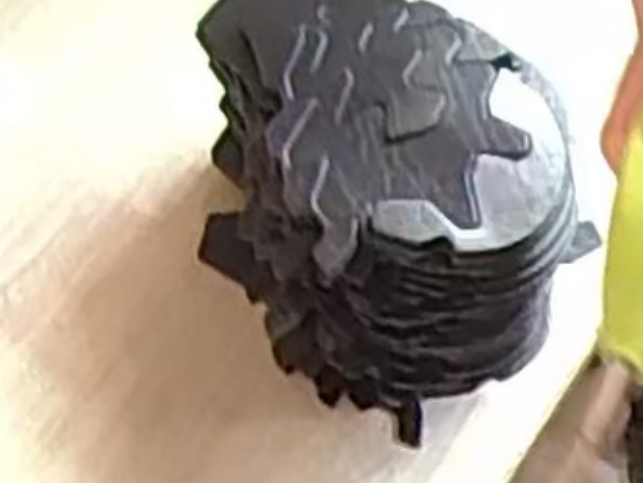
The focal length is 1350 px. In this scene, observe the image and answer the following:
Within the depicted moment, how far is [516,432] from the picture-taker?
1.876 ft

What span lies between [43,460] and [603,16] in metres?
0.347

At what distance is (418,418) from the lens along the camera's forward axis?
56.1cm

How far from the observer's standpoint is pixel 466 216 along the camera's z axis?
0.475 m

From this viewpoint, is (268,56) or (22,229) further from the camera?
(22,229)

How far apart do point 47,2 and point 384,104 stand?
28.0 centimetres

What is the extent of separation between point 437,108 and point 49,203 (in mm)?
223

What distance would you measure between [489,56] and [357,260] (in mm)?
97

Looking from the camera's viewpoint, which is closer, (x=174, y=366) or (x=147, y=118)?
(x=174, y=366)

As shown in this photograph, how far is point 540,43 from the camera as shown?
695 millimetres

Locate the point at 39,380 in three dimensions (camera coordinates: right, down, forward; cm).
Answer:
(-12.2, 6.0, 58.8)

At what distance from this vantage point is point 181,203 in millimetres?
629

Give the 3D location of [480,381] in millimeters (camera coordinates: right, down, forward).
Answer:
(67, 59, 570)

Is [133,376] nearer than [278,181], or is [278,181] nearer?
[278,181]

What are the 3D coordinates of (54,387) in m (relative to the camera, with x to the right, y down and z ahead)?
(-0.115, 0.063, 0.586)

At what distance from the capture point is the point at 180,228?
2.042 feet

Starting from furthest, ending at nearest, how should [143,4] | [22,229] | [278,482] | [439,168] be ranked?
[143,4]
[22,229]
[278,482]
[439,168]

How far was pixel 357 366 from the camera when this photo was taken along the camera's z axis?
55.2 cm

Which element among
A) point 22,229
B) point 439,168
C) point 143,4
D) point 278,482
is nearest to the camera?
point 439,168

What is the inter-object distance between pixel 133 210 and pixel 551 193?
0.737 feet

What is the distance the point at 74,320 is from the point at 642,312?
0.382m

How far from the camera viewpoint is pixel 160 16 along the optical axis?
707 millimetres

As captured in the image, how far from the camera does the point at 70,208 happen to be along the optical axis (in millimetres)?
635
